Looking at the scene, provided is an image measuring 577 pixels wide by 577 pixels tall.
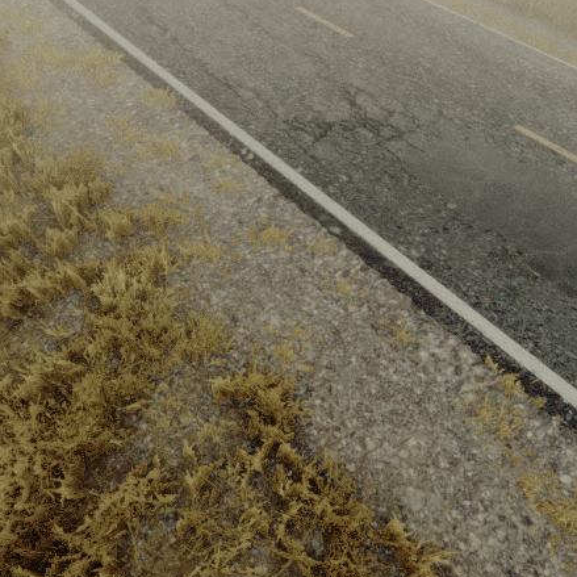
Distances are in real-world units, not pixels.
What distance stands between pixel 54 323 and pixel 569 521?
15.2 ft

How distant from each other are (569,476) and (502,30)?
33.8ft

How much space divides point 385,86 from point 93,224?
513cm

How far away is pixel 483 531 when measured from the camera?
3.18m

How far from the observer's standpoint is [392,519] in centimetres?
290

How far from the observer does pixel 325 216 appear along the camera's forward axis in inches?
200

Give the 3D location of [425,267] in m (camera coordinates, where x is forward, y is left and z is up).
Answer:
(4.68, -1.49, 0.22)

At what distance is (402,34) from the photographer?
28.0ft

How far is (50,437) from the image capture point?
9.73 feet

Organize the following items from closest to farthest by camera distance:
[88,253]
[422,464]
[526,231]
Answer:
[422,464] < [88,253] < [526,231]

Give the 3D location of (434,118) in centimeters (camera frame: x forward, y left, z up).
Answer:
(657, -219, 254)

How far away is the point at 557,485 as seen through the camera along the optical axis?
11.0ft

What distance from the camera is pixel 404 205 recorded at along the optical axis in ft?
17.3

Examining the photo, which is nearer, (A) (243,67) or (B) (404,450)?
(B) (404,450)

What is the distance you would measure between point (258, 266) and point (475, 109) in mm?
4748

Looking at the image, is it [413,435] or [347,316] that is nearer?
[413,435]

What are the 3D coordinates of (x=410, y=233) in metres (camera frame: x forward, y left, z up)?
(4.98, -1.41, 0.63)

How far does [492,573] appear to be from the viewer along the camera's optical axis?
9.86 feet

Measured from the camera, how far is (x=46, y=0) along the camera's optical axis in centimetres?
807

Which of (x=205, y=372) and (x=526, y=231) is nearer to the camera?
(x=205, y=372)

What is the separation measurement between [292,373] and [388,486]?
3.98 feet

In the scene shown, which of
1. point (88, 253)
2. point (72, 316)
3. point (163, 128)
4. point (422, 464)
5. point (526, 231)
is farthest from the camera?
point (163, 128)

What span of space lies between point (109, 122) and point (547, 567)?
270 inches
